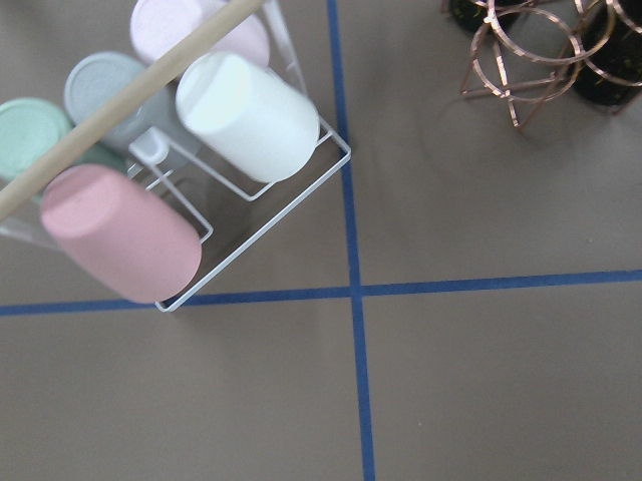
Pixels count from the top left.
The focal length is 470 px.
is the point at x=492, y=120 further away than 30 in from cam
no

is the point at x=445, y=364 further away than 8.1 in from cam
yes

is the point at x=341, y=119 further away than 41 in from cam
no

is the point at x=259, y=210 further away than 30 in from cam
no

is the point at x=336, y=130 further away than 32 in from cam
no

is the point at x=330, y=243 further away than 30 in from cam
no

